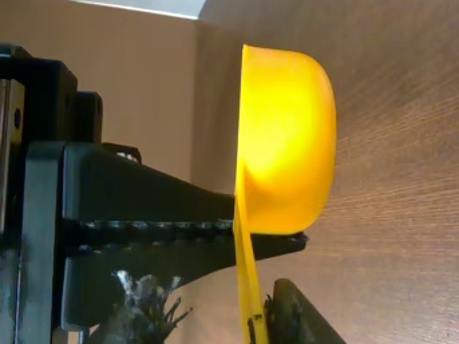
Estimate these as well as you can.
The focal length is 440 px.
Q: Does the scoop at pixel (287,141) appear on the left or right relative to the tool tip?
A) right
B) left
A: A
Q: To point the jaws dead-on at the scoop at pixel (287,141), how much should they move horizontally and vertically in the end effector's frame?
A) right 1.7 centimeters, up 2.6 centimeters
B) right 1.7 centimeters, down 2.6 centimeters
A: A
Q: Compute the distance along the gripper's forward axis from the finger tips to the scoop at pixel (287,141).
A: 2.6 centimeters
